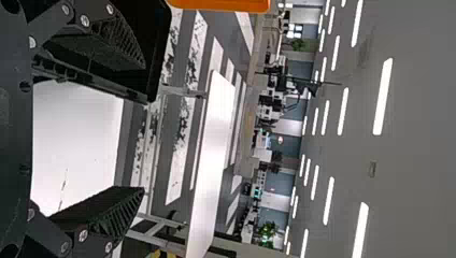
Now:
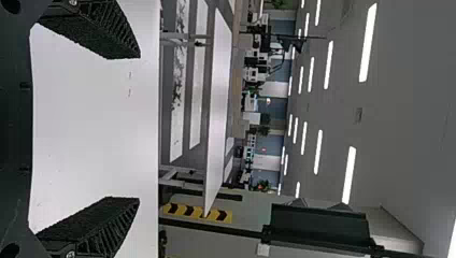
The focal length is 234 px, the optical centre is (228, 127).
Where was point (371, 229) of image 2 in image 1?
out of view
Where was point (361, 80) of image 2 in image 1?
[376, 133]
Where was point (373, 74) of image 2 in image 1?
[388, 130]
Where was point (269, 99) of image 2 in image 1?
[281, 138]
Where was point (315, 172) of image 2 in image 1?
[324, 222]
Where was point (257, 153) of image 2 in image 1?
[266, 190]
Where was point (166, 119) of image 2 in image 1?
[165, 158]
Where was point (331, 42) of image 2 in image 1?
[346, 89]
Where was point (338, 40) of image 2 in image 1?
[353, 88]
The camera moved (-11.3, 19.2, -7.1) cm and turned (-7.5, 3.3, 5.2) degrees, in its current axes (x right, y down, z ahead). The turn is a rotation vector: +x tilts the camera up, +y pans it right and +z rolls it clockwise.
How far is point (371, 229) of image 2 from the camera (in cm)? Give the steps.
In image 1: out of view, so can't triangulate
Depth ≈ 244.8 cm
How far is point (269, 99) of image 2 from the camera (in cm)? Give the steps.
In image 1: (281, 138)
Lens distortion: small
With the camera's turn undone = (281, 138) rotated by (7.5, -3.3, -5.2) degrees = (267, 103)
Disparity in y = 103 − 99 = 4 px, too small to triangulate
Depth ≈ 1216.7 cm
